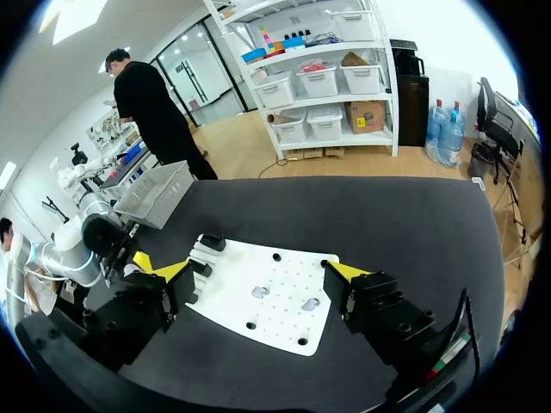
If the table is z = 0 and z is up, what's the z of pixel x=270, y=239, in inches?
0.0 inches.
